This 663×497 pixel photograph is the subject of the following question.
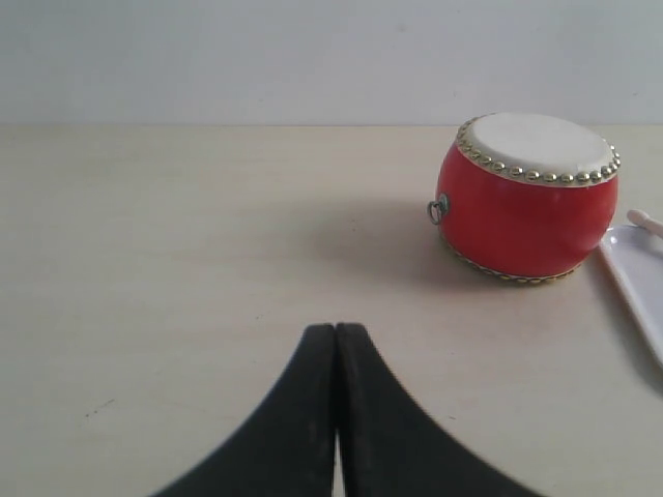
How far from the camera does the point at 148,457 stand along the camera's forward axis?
273 mm

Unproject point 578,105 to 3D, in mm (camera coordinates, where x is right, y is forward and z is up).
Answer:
(334, 691, 162)

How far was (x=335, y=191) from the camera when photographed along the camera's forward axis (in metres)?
0.52

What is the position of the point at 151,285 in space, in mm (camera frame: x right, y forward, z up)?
(-135, 388, -45)

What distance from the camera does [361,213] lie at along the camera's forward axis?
19.14 inches

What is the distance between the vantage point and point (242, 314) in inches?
14.36

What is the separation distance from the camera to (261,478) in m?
0.06

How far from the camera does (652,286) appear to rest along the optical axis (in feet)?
1.34

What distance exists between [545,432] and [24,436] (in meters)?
0.29

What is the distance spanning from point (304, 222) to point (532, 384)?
0.24 metres

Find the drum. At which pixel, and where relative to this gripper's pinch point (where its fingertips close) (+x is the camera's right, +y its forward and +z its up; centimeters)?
(528, 198), offset (13.4, 22.9, 5.0)

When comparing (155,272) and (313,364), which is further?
(155,272)

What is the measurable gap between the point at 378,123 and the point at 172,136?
0.27 metres

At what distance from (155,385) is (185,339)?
3.9cm

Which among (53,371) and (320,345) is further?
(53,371)

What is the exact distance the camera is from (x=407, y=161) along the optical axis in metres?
0.59

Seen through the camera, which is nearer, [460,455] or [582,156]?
[460,455]

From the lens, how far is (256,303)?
1.229 ft
